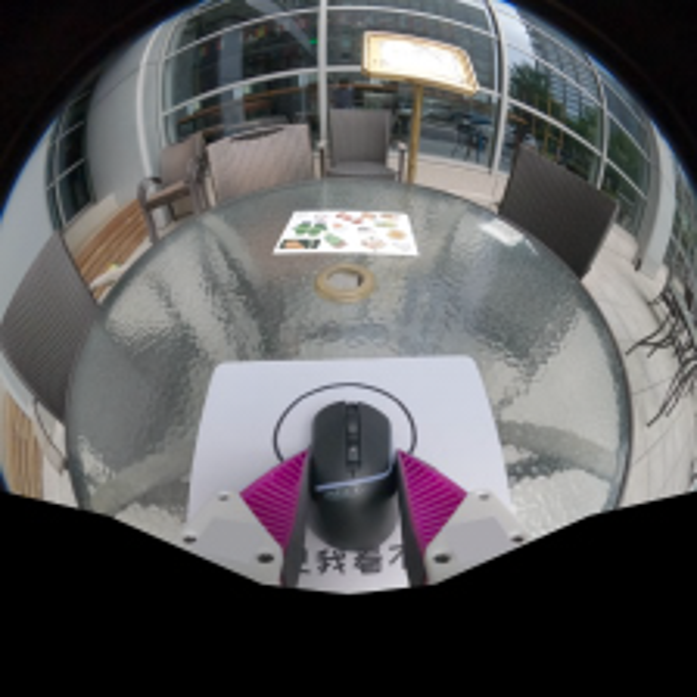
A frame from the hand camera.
Could you estimate how far pixel x=527, y=160 is from the camera? Answer: 73.5 cm
Could you estimate how far pixel x=350, y=138 is from the camera? Answer: 181.8 cm
Could you estimate how far pixel x=303, y=266 is from the camera? Answer: 36.2 cm
Could you estimate how far pixel x=561, y=306 is from the camera? Answer: 31.9 cm
Could you estimate how far pixel x=499, y=225 is from the camera? Answer: 46.7 cm
